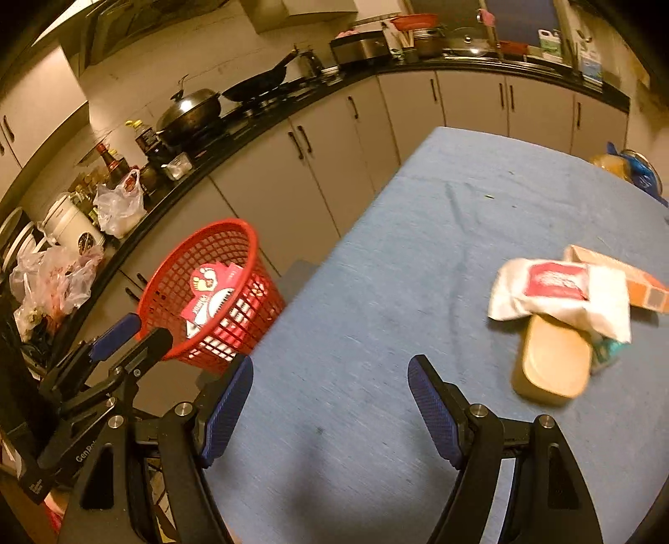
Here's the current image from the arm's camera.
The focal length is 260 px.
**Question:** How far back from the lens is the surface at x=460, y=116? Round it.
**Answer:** 101 centimetres.

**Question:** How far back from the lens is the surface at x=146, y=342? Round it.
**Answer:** 13 centimetres.

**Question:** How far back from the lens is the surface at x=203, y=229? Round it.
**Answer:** 34 centimetres.

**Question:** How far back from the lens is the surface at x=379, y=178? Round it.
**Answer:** 143 centimetres.

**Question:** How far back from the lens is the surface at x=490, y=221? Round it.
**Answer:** 25 centimetres.

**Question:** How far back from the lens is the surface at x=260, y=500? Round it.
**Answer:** 15 centimetres.

